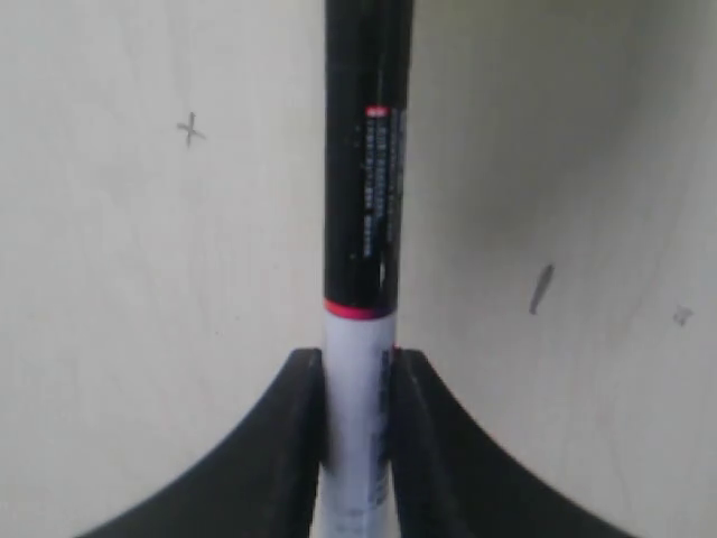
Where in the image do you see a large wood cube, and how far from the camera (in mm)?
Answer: not in this picture
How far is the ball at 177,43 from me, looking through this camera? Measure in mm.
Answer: no ball in this image
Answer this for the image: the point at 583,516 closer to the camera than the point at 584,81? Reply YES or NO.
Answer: YES
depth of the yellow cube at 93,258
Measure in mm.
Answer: not in view
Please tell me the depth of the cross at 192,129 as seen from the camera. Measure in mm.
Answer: approx. 156 millimetres
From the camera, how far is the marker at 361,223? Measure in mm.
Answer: approx. 89 millimetres
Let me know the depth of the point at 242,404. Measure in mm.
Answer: approx. 175 millimetres
